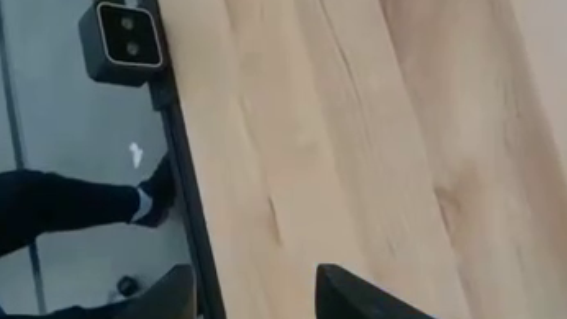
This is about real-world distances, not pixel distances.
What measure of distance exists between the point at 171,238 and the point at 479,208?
136.4cm

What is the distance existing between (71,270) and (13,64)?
0.939 m

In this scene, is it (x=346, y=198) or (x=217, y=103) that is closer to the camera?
(x=346, y=198)

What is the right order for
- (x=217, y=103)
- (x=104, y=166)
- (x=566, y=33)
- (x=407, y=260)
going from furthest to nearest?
(x=104, y=166) > (x=217, y=103) > (x=407, y=260) > (x=566, y=33)

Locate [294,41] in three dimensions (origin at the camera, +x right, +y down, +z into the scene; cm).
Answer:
(0.5, -6.6, 30.6)

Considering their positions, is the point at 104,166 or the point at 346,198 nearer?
the point at 346,198

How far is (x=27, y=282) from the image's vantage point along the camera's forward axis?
204.0 centimetres

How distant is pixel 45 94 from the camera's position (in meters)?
1.993

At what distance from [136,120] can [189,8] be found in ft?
4.432

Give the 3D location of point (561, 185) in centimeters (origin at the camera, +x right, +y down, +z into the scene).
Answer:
(11.0, 1.1, 22.8)

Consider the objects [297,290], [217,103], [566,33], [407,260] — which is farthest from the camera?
[217,103]

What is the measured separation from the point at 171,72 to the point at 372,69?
149 mm

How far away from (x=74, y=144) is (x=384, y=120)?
178.2cm

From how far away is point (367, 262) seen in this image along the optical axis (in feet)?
0.908

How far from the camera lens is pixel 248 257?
32.3 centimetres

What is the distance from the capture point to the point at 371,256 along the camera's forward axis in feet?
0.904

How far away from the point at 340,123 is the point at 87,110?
169.1cm

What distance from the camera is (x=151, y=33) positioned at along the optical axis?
1.172ft

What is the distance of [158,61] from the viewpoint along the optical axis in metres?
0.354

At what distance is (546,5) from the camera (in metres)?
0.234

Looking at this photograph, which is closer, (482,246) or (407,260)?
(482,246)

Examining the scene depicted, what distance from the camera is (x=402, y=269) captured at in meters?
0.266

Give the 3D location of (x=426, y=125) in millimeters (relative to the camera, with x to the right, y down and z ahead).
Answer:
(66, -16, 261)
